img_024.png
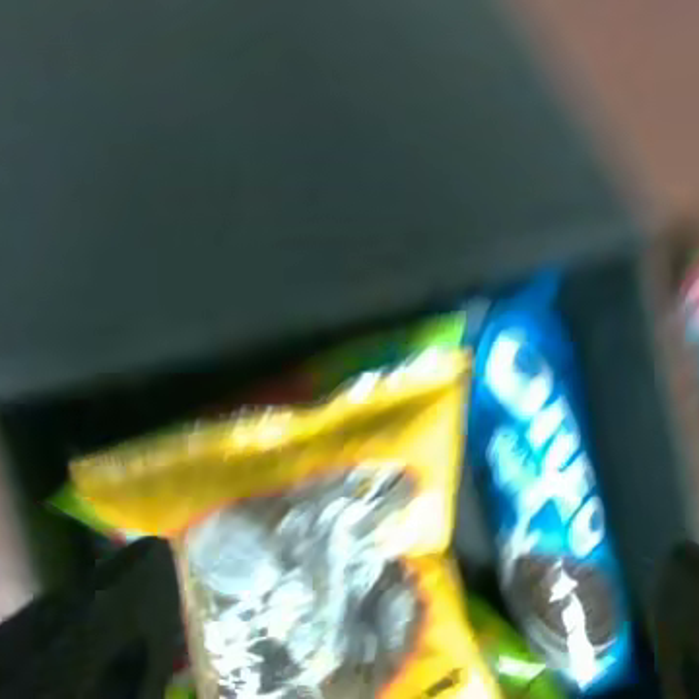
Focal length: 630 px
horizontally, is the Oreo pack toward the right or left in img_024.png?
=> Right.
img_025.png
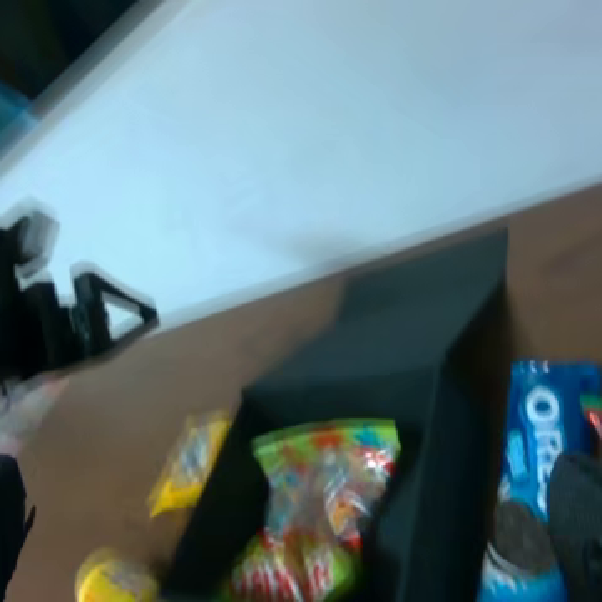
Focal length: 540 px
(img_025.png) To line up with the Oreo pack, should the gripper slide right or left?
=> Right.
